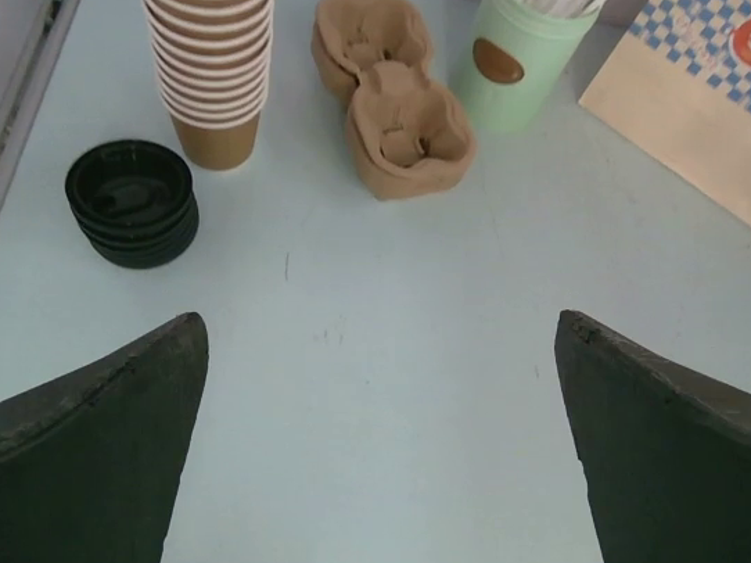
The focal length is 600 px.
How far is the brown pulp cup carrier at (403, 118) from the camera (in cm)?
56.1
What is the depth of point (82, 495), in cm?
8.9
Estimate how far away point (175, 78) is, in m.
0.43
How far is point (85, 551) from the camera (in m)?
0.09
